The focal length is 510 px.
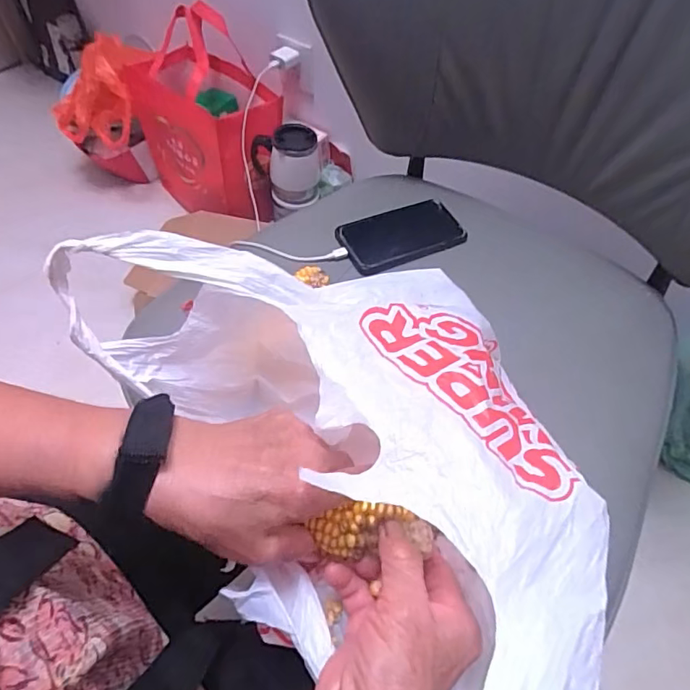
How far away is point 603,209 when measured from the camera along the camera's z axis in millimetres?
528

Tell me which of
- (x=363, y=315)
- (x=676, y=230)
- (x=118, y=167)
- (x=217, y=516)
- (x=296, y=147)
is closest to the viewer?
(x=217, y=516)

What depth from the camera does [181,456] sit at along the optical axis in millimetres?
264

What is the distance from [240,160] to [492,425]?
937 mm

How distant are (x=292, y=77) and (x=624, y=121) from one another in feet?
2.334

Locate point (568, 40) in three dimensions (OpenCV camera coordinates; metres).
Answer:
(0.207, -0.282, 0.474)

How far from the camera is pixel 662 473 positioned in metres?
0.857

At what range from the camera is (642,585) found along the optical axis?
0.767 metres

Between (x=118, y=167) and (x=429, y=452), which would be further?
(x=118, y=167)

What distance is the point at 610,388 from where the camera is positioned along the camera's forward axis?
0.470m

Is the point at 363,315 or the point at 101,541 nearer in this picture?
the point at 363,315

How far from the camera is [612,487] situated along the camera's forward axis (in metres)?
0.426

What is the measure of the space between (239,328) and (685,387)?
0.702m

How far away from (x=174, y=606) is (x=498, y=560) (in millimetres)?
317

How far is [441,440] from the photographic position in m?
0.259

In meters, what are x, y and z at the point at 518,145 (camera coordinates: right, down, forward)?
(0.195, -0.224, 0.575)

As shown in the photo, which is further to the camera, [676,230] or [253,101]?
[253,101]

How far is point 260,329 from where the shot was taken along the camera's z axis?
0.399 m

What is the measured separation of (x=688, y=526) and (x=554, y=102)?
2.285 ft

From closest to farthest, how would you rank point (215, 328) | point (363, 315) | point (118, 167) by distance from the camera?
point (363, 315), point (215, 328), point (118, 167)

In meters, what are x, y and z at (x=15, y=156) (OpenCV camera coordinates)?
(-0.924, -0.528, 1.435)

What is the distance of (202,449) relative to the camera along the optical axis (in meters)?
0.272

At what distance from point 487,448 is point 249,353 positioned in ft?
0.679
